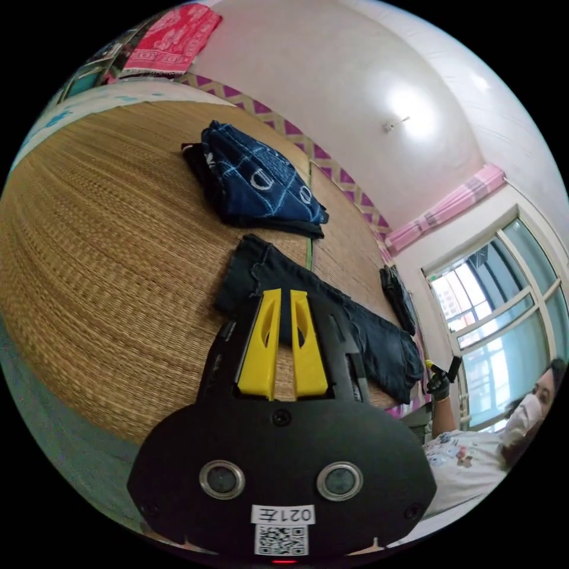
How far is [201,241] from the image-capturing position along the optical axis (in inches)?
10.17

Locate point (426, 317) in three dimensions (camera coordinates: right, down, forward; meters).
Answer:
(1.547, 0.326, 1.474)

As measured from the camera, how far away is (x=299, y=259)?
43.2 centimetres

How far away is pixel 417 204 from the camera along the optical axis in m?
1.834

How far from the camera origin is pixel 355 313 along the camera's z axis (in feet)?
1.698

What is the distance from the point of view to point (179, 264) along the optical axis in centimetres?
21.6

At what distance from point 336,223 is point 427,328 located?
1576 mm

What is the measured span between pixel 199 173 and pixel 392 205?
2.592 m

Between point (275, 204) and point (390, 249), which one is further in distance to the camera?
point (390, 249)

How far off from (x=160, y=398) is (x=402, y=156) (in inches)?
106.14

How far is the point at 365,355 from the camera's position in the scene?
45.6 centimetres

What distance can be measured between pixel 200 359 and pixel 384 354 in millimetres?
626

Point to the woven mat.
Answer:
[106, 248]

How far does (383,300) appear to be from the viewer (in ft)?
2.785

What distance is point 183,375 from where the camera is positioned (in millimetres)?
160

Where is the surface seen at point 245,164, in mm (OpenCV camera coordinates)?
(-93, -273, 303)

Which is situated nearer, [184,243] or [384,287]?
[184,243]

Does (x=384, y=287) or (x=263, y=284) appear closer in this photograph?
(x=263, y=284)
